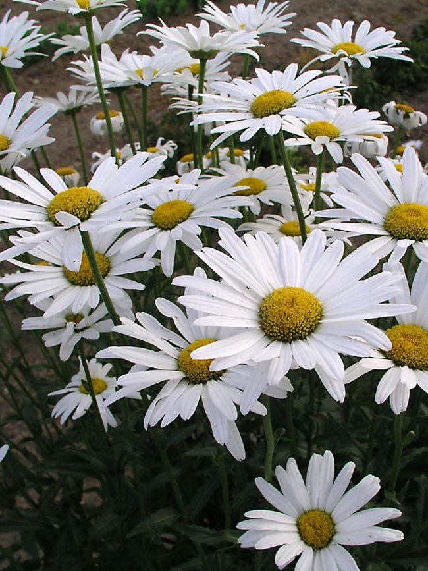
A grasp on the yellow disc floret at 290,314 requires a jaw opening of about 2 centimetres.
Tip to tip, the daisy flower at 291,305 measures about 9 centimetres.
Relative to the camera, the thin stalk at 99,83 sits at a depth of 43 centimetres.
